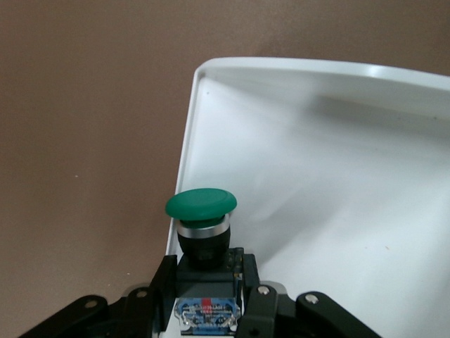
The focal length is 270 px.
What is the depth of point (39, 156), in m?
0.26
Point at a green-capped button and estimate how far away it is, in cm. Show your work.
Position in the image: (197, 207)
Endpoints: (166, 207), (235, 207)
Span in the image = 235 - 166 = 69 px
Physical span ≈ 3.6 cm
Distance from the camera = focal length · physical span / span in the image = 270 · 3.6 / 69 = 14.1 cm
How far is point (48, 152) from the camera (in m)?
0.26
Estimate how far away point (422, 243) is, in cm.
18.2
